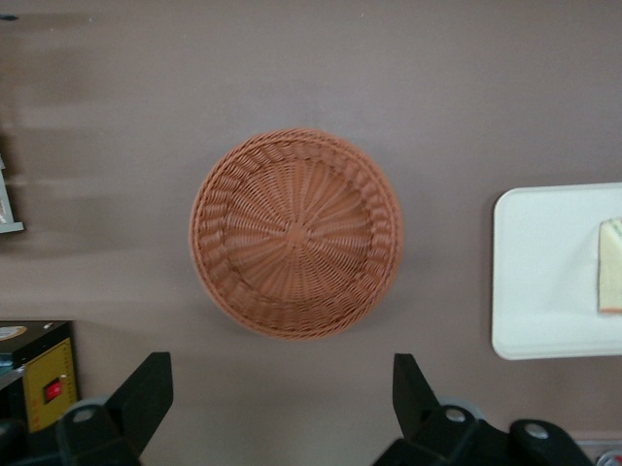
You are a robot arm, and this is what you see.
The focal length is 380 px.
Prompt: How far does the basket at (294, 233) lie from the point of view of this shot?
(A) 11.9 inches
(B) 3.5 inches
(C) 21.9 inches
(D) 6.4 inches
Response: C

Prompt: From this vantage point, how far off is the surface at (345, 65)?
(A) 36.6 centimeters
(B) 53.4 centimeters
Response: B

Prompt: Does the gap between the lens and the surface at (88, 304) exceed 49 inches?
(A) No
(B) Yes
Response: A

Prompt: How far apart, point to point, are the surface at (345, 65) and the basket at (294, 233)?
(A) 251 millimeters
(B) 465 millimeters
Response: A

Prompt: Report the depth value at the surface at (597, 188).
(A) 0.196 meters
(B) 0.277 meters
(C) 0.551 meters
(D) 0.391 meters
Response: C

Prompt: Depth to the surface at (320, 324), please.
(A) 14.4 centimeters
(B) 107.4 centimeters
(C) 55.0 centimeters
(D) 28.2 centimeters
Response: C

